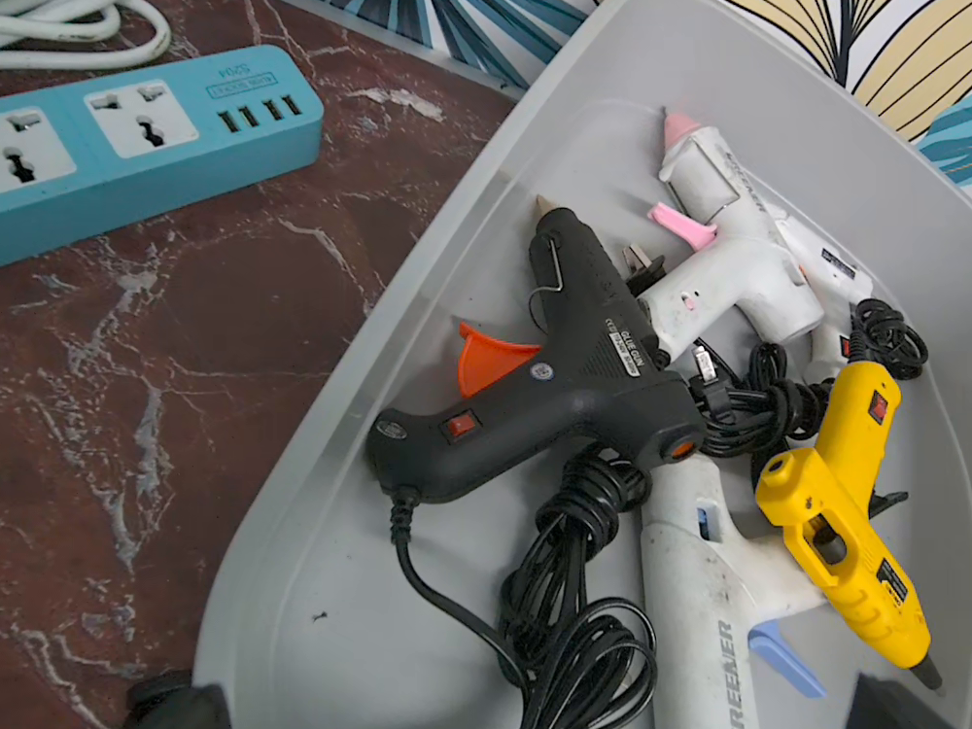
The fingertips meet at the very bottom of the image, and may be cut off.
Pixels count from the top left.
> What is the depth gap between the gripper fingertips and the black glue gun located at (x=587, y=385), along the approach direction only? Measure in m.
0.183
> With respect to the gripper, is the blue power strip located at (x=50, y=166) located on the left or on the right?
left
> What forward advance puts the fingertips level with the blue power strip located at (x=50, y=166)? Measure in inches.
7.8
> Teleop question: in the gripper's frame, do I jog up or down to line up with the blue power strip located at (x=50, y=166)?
up
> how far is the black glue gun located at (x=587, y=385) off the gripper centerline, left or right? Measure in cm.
2.2 to the right
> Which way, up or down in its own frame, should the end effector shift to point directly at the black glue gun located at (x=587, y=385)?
down
